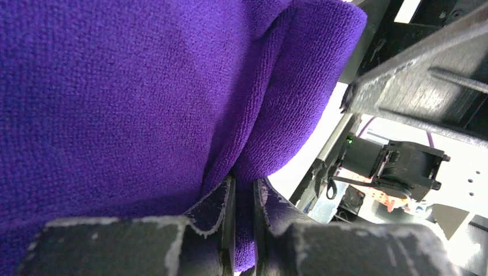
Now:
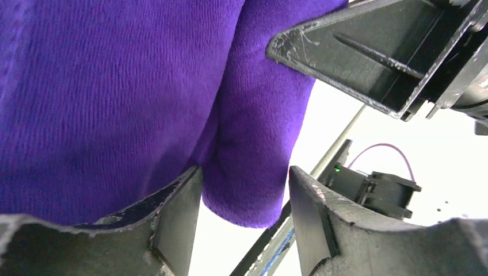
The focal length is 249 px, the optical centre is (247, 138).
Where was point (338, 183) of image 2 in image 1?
[351, 156]
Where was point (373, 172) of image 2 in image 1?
[390, 141]
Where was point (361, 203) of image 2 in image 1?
[379, 174]
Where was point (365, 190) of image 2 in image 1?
[382, 160]
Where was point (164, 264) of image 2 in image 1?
on the gripper
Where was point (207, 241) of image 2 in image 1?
hidden
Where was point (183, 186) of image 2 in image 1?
on the gripper
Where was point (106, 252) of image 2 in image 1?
on the gripper
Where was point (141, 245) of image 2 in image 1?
on the gripper
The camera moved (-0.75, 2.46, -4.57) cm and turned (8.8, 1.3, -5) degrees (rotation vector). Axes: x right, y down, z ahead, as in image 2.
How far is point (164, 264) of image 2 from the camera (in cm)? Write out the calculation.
Match in image 1: it moves with the camera, so can't triangulate
Depth ≈ 8.1 cm
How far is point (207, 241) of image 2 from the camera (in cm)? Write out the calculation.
Match in image 1: hidden, so can't triangulate
Depth ≈ 21.1 cm
